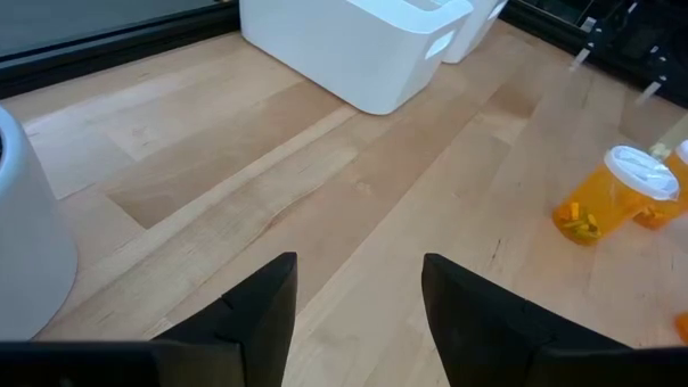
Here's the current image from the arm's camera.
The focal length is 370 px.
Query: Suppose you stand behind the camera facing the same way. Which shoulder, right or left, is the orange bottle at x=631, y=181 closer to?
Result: right
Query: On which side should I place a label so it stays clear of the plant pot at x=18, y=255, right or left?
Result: right
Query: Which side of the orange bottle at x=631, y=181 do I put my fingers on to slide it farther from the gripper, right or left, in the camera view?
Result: left
